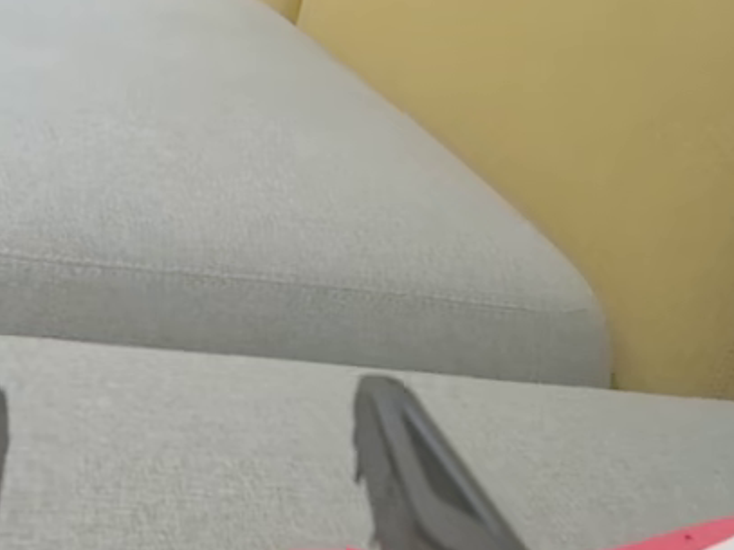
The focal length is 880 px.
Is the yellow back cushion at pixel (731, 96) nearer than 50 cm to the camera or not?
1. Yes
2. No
2
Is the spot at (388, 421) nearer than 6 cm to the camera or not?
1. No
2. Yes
1
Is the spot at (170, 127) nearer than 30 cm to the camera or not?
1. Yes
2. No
2
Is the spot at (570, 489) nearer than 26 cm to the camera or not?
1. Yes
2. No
2
